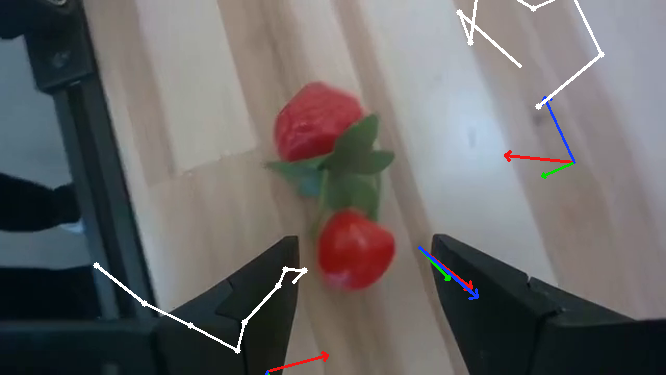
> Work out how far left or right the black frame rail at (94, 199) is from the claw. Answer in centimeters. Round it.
Left 10 centimetres
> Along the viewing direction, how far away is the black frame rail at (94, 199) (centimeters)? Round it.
13 centimetres
